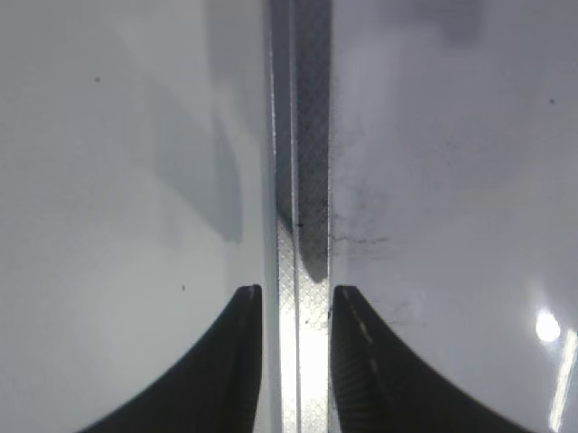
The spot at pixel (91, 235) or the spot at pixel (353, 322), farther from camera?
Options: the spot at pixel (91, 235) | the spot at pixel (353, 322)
the spot at pixel (91, 235)

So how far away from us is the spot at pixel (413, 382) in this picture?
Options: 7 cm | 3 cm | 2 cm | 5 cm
7 cm

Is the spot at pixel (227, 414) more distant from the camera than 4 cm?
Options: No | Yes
Yes

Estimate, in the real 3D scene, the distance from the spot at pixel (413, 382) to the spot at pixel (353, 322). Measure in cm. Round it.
2 cm

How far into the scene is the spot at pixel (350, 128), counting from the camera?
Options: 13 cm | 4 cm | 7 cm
13 cm

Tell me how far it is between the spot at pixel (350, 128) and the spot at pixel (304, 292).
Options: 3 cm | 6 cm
6 cm

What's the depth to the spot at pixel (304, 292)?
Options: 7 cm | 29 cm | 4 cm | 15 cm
15 cm

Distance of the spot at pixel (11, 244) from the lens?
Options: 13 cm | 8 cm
13 cm

